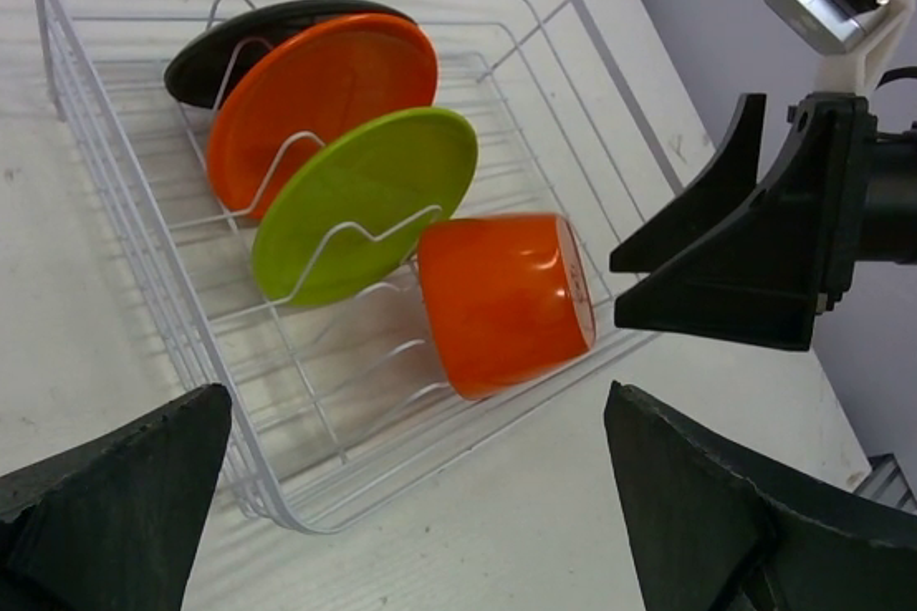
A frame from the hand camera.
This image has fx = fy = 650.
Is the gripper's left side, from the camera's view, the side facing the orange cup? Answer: No.
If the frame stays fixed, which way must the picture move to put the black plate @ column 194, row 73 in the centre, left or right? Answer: Right.
